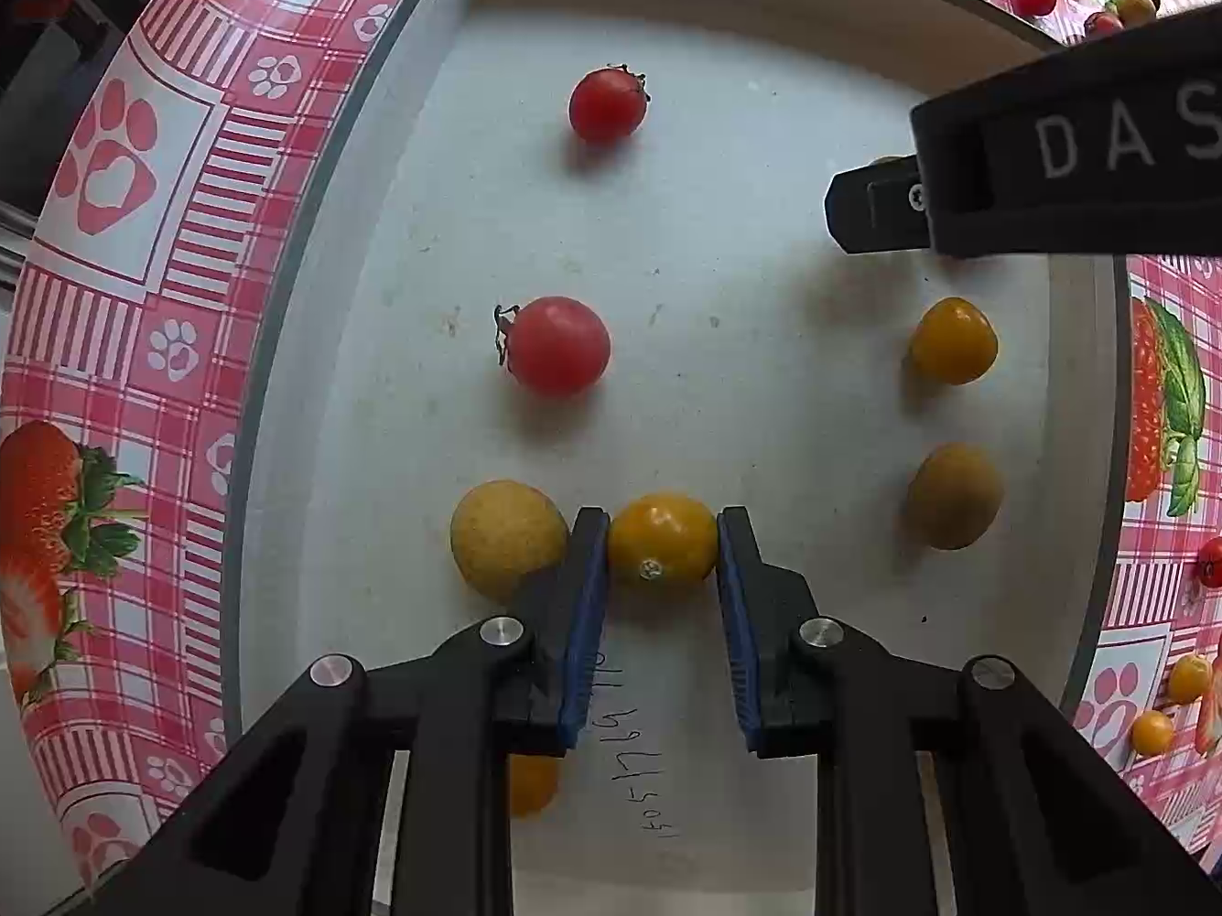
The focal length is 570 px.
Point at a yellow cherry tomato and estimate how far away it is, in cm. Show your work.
Position in the image: (661, 539)
Opposite edges: (610, 538), (717, 538)
Apparent span = 717 - 610 = 107 px
Real span ≈ 2.1 cm
Distance = focal length × real span / apparent span = 570 × 2.1 / 107 = 11.2 cm
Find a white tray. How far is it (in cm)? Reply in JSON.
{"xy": [357, 267], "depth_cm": 13.3}
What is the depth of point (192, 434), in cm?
12.2
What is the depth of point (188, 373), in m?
0.123
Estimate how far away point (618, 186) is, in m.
0.142
